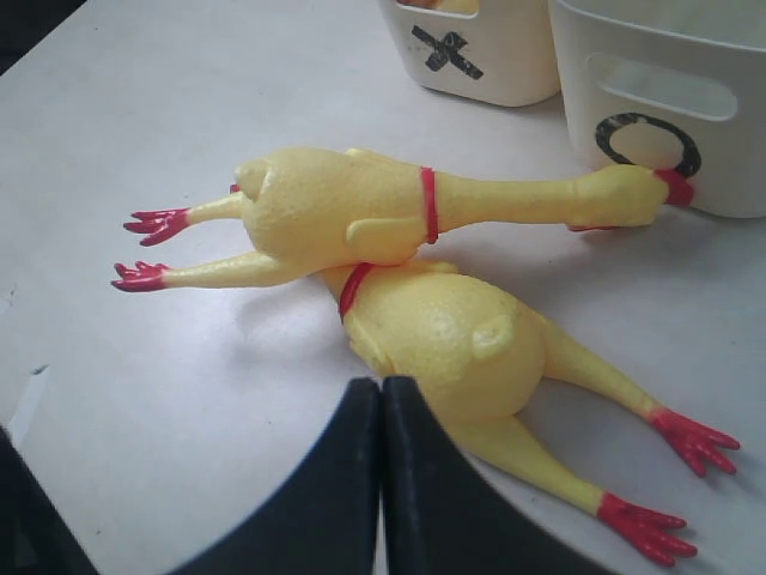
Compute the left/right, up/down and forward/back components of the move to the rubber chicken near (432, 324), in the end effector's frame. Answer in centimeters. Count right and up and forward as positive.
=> +3.0, -6.8, +18.3
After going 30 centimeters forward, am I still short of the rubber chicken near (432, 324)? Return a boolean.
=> false
